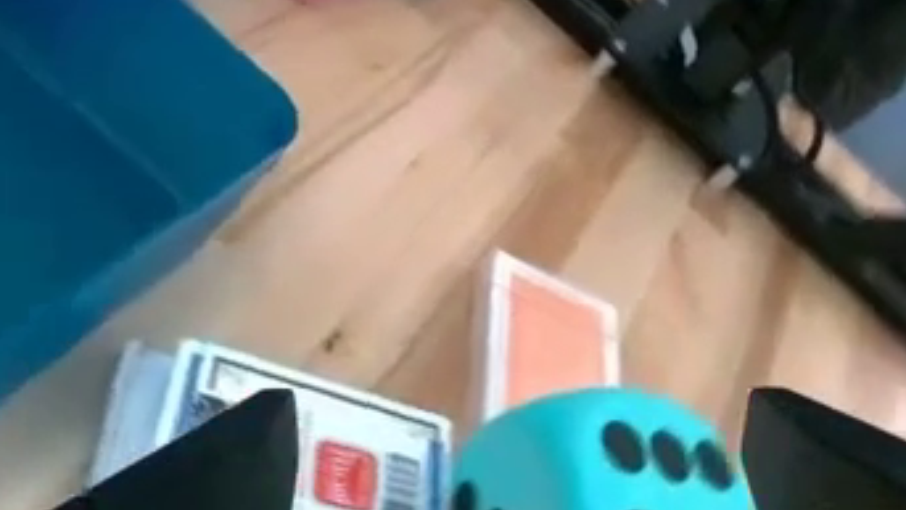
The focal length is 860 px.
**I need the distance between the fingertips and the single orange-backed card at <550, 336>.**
25.4 centimeters.

